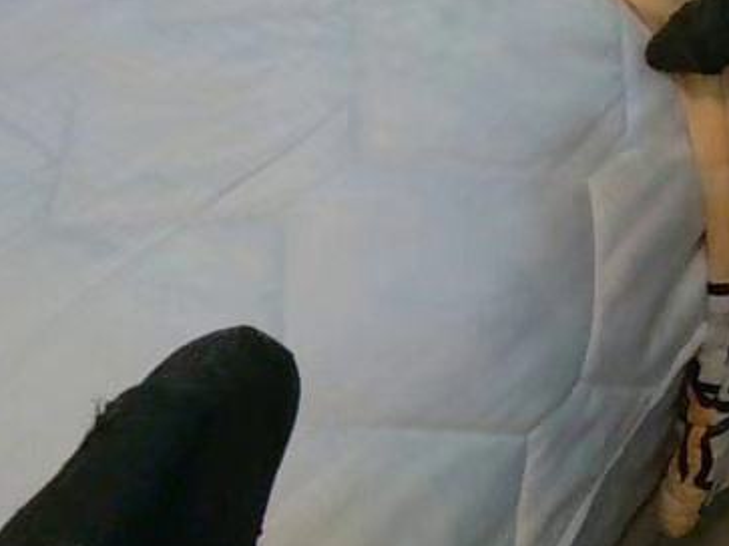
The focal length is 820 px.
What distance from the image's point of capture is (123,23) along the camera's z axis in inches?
15.74

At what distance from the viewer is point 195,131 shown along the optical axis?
0.354 m

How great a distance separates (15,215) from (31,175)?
2.0 centimetres

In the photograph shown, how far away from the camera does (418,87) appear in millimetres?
348

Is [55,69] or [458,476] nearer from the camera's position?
[458,476]

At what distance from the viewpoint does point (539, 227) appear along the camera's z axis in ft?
1.057

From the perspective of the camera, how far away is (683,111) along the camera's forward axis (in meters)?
0.348

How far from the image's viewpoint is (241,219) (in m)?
0.326

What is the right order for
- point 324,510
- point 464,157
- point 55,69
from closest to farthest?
point 324,510
point 464,157
point 55,69

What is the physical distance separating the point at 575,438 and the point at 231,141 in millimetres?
185

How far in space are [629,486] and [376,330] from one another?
219 mm

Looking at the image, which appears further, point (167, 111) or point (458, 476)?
point (167, 111)

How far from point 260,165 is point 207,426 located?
0.877 ft

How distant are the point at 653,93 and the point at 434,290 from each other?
13.7cm

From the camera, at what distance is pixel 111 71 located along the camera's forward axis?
15.08 inches

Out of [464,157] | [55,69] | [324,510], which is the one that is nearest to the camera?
[324,510]

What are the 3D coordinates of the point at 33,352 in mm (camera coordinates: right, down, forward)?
(-116, 29, 309)

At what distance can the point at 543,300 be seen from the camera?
0.316m

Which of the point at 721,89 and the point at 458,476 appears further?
the point at 721,89

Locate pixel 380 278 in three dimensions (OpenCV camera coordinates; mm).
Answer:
(7, 2, 308)

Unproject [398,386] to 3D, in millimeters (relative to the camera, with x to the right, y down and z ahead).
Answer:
(13, 41, 294)

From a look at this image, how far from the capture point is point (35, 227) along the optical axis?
1.120 feet

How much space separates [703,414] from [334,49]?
0.257 m
